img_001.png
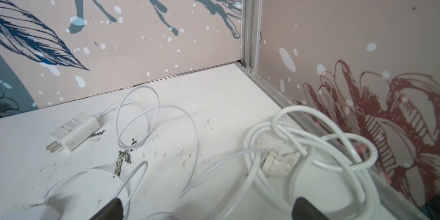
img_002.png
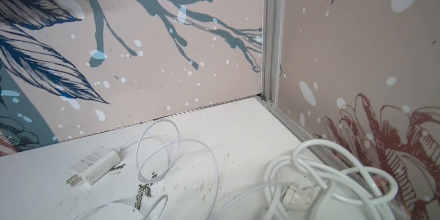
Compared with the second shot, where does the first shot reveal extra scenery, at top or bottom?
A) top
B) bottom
B) bottom

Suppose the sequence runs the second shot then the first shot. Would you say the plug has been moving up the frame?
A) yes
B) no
A) yes

